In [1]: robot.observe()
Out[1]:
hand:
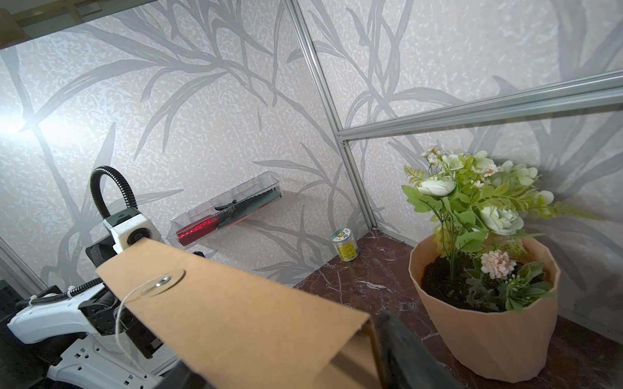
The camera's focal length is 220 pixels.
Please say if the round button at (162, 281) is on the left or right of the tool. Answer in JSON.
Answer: {"answer": "left"}
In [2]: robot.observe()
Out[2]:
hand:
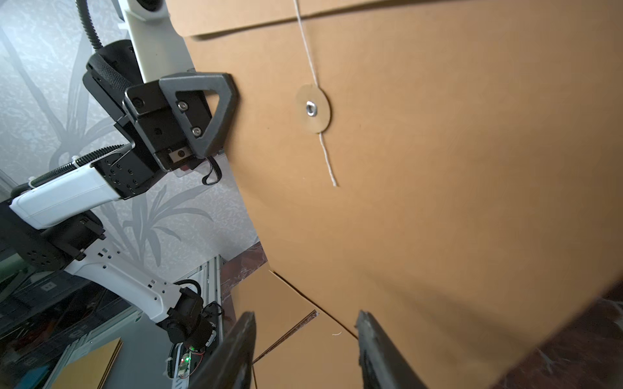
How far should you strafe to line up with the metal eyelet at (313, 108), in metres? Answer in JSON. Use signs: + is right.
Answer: {"right_m": 0.004}
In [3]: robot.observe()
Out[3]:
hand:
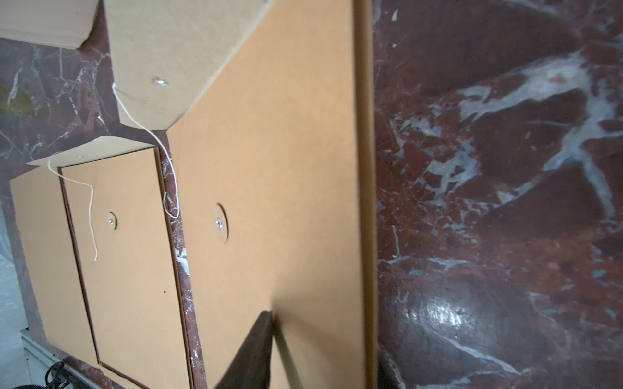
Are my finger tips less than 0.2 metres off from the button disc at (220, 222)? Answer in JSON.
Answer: {"answer": true}
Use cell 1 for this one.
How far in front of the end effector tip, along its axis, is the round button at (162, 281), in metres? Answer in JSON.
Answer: {"answer_m": 0.031}
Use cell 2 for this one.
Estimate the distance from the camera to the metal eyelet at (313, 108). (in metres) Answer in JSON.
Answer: {"answer_m": 0.115}
